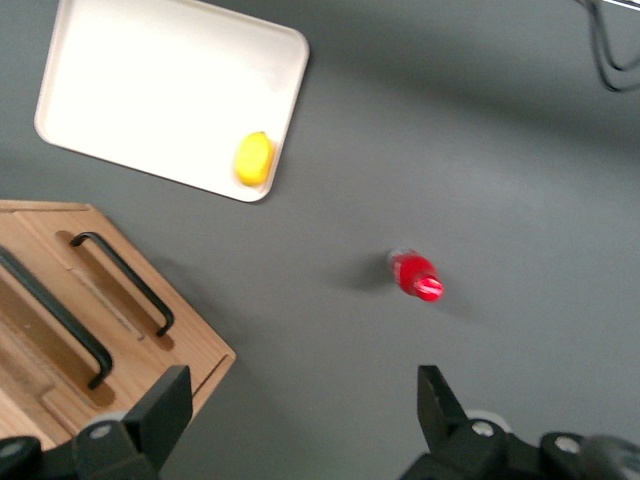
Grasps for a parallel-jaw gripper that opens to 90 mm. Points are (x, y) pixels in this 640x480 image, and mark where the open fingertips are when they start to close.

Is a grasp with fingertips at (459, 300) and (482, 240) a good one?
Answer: No

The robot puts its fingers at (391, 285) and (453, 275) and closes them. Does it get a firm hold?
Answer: Yes

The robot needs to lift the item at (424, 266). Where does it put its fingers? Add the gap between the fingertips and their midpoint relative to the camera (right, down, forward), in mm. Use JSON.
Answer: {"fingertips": [[404, 298], [437, 265]], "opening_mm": 55, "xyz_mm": [113, 49, 455]}

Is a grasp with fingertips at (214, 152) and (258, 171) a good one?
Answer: No

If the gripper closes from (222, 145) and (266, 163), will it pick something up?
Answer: No

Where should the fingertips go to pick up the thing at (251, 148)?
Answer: [[234, 154], [279, 165]]

